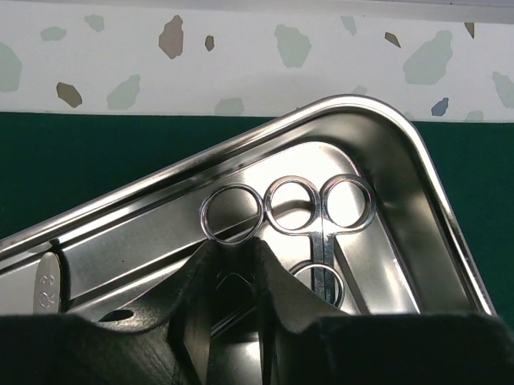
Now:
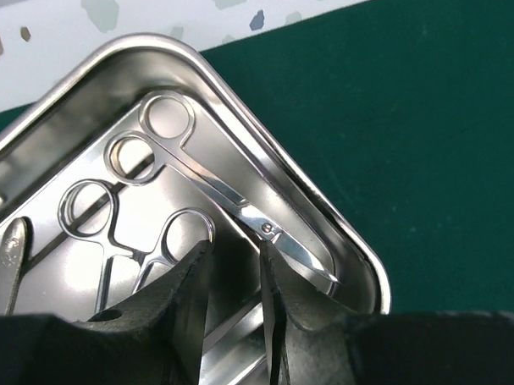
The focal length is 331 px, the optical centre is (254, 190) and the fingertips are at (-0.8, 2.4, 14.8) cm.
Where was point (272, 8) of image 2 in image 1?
[458, 99]
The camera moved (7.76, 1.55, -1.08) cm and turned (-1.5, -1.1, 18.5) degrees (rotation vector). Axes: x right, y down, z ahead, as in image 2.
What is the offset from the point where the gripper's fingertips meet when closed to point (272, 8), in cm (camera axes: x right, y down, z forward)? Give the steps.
Same point in image 1: (458, 99)
Lens distortion: small
Corrected for the turn = (458, 99) rotated by (1.5, 1.1, -18.5) degrees = (427, 26)
Parallax in x = 427 - 272 = 155 px
Pixels from centre = 427 - 254 = 173 px
Depth = (focal length * move right - pixels from centre * move ahead) / parallax = (331 * 7.76 - 173 * (-1.08)) / 155 = (2568.56 - (-186.84)) / 155 = 2755.4 / 155 = 17.8 cm
Right of the camera = (x - centre x) * depth / focal length = (272 - 254) * 17.8 / 331 = 1.0 cm
Down from the camera = (y - centre y) * depth / focal length = (8 - 190) * 17.8 / 331 = -9.8 cm
From the fingertips = (right, down, depth) - fingertips = (1.0, -9.8, 17.8) - (-0.8, 2.4, 14.8) = (1.8, -12.2, 3.0) cm
Between the fingers? no
